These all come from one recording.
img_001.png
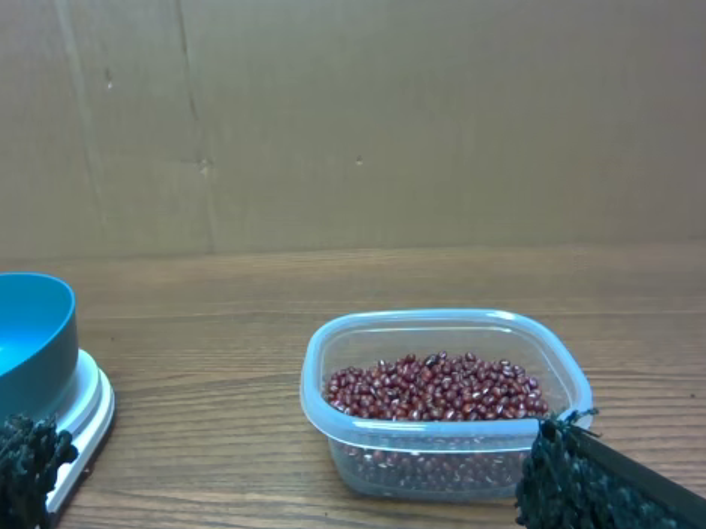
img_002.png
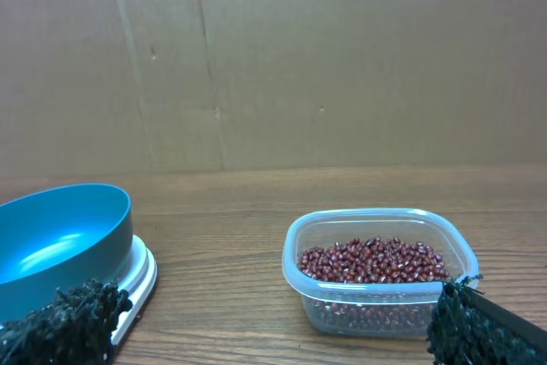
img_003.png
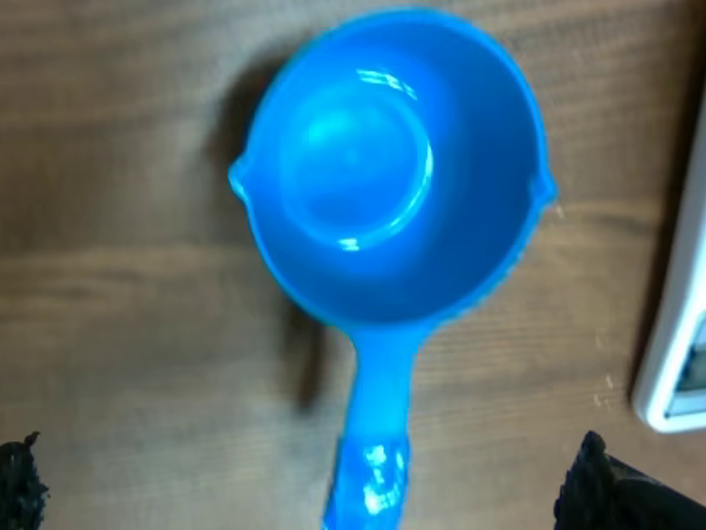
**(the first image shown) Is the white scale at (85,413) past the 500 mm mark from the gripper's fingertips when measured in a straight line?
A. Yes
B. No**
B

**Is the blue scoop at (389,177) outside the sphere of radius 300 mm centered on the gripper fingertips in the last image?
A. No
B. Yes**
A

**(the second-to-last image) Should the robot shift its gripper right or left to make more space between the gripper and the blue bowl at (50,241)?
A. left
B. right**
B

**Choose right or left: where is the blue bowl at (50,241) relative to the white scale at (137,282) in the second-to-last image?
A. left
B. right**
A

